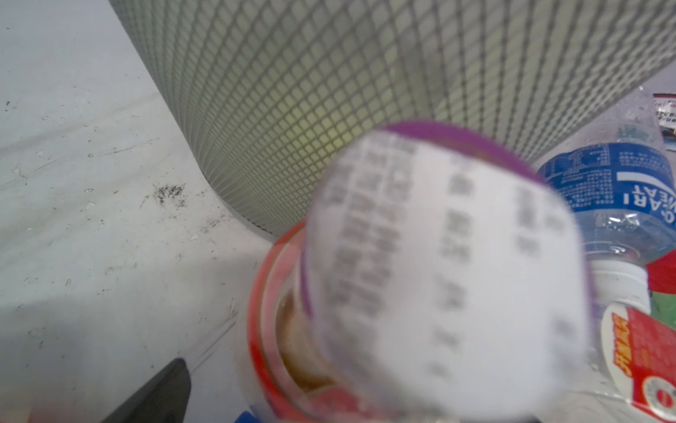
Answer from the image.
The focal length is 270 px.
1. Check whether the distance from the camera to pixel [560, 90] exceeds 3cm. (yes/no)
Yes.
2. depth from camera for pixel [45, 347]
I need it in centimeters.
It's about 13.0cm away.
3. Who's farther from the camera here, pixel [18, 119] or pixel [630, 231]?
Pixel [18, 119] lies farther out.
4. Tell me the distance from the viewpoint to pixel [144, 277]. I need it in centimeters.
15.3cm, roughly.
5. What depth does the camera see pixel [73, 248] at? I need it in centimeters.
Its depth is about 15.3cm.
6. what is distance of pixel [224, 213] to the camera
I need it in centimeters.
Depth: 17.7cm.
